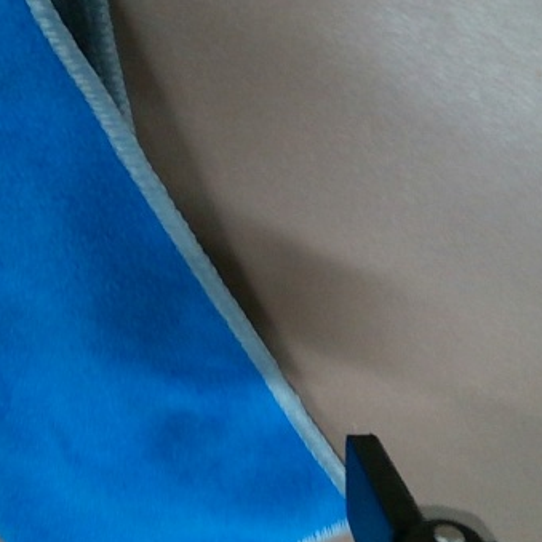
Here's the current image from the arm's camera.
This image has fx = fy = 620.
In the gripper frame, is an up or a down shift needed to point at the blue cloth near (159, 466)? It's down.
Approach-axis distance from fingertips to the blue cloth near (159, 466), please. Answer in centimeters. Close to 3.6 centimeters.
